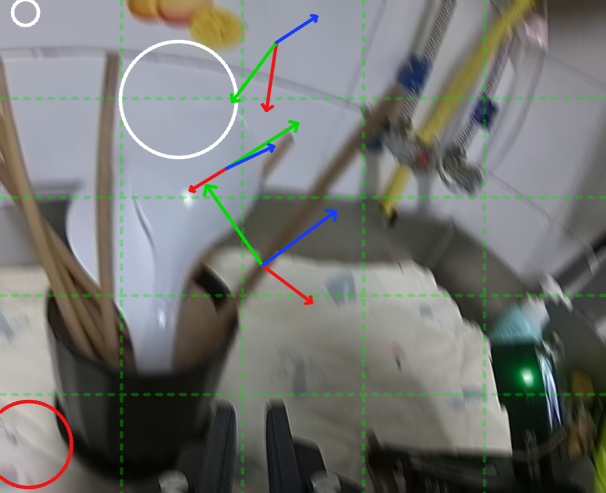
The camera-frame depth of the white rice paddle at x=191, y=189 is 7.6 inches.
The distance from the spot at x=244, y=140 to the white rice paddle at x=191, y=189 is 1.7 inches.
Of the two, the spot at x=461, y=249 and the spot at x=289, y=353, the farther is the spot at x=461, y=249.
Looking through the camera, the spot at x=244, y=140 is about 8.1 inches away.
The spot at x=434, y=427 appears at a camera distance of 12.2 inches.
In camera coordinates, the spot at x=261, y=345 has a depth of 12.7 inches.
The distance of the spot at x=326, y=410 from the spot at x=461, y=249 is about 15.8 inches.
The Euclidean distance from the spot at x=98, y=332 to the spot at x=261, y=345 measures 7.1 inches.
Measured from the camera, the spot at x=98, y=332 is 6.4 inches away.
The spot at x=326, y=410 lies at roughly 11.2 inches from the camera.
